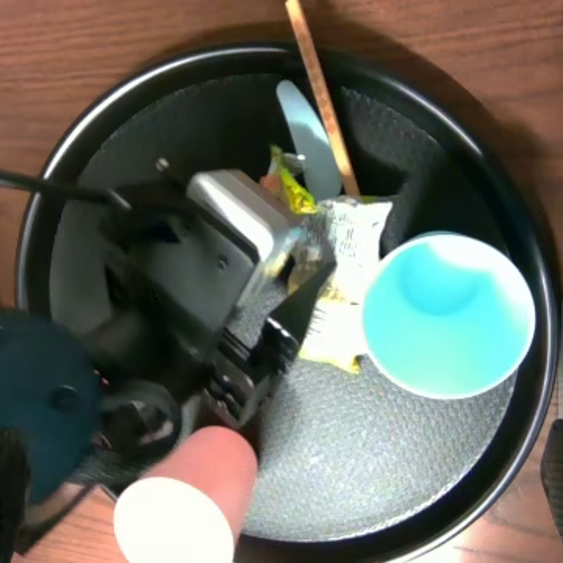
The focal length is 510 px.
(1) Can you tell which is nearer the fingertips, the light blue cup at pixel [448, 305] or the round tray at pixel [388, 462]?
Solution: light blue cup
